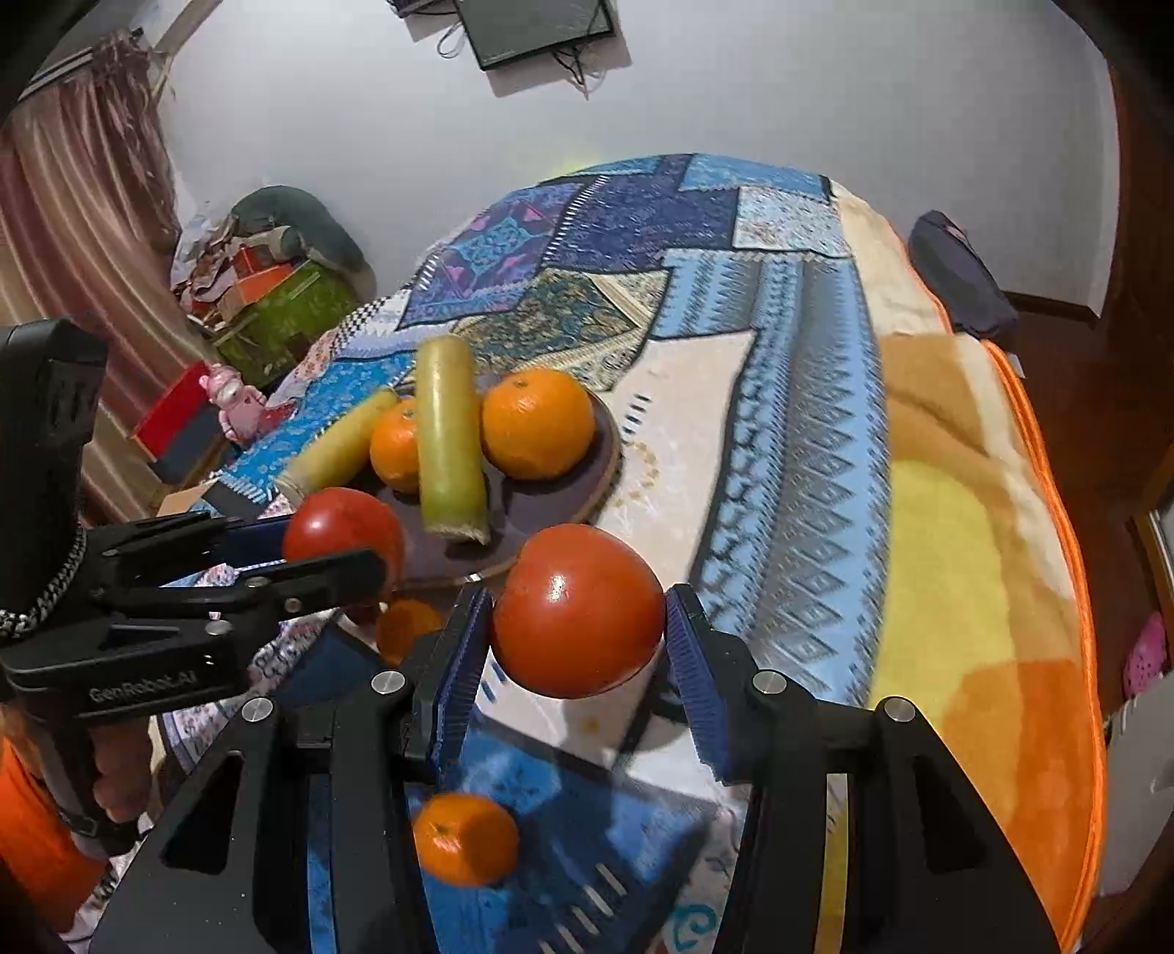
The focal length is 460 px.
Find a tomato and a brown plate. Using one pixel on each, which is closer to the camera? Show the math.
Tomato: at (580, 607), depth: about 10.0 cm
Brown plate: at (523, 508), depth: about 25.1 cm
Compare the depths: 10.0 < 25.1
Answer: tomato
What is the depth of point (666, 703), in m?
0.160
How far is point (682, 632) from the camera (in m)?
0.097
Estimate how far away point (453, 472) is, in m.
0.219
